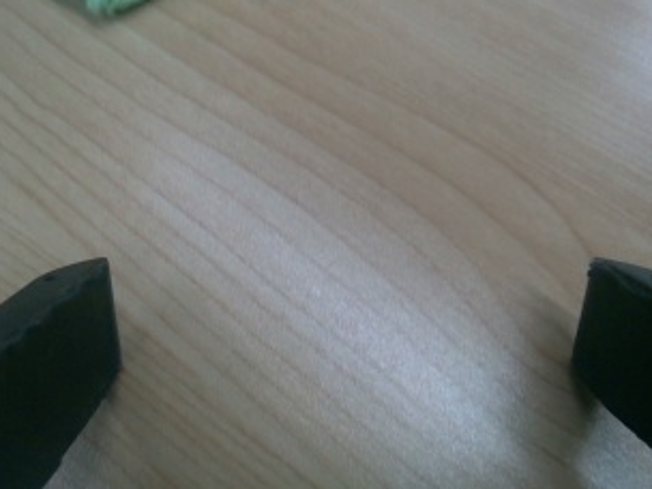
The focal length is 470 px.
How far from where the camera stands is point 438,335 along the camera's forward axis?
3.97 inches

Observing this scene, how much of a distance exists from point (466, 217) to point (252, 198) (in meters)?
0.051

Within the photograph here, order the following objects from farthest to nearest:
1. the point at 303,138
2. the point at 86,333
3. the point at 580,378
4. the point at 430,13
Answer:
the point at 430,13 > the point at 303,138 > the point at 580,378 > the point at 86,333

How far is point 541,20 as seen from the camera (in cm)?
14.0

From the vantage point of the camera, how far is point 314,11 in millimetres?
139

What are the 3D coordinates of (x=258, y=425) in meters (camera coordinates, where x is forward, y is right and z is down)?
(0.092, -0.014, 0.036)

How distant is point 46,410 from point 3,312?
0.015 metres

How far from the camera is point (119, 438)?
0.090 m

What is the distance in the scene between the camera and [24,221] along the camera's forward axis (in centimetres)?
10.7

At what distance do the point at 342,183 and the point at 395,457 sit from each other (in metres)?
0.062

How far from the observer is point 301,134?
0.395 feet

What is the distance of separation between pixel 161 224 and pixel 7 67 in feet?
0.229

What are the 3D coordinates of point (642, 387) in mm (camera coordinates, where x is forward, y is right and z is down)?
(73, 48, 22)

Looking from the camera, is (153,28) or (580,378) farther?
(153,28)

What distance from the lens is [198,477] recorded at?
0.088 metres

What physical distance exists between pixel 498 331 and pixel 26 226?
0.111 metres

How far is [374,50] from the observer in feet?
0.437

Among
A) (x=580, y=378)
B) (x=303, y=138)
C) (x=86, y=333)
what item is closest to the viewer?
(x=86, y=333)

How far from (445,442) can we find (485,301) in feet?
0.103

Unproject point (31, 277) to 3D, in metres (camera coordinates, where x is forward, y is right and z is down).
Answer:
(0.102, -0.067, 0.008)

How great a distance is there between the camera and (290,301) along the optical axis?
4.04 inches

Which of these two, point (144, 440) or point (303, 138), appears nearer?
point (144, 440)
